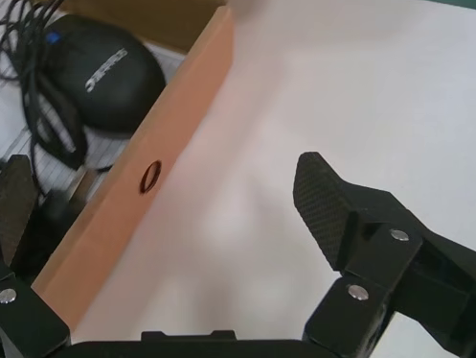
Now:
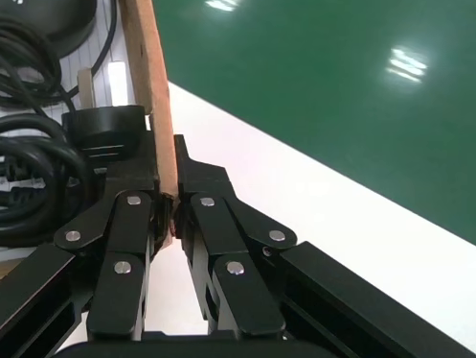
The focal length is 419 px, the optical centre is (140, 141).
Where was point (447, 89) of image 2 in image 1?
out of view
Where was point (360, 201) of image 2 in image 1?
out of view
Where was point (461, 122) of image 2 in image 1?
out of view
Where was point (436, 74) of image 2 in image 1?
out of view
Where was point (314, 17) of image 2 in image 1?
out of view
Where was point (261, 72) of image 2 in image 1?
out of view
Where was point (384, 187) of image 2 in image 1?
out of view
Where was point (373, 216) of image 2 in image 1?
out of view
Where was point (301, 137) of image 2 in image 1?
out of view
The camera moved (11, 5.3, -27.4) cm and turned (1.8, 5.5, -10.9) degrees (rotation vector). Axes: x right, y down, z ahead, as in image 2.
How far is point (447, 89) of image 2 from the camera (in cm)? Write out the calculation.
Same point in image 1: out of view, so can't triangulate
Estimated depth ≈ 47.9 cm
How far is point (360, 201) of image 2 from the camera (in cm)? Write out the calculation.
Same point in image 1: out of view, so can't triangulate
Estimated depth ≈ 42.0 cm
